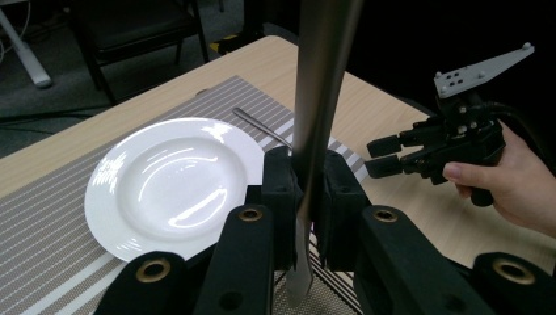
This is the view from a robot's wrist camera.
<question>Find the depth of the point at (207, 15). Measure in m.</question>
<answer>2.006 m</answer>
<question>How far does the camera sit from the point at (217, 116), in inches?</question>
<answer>18.1 in</answer>
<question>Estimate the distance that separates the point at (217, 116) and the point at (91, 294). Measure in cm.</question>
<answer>28.4 cm</answer>
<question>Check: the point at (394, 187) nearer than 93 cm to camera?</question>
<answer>Yes</answer>
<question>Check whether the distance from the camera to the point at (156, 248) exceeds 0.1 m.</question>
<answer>Yes</answer>
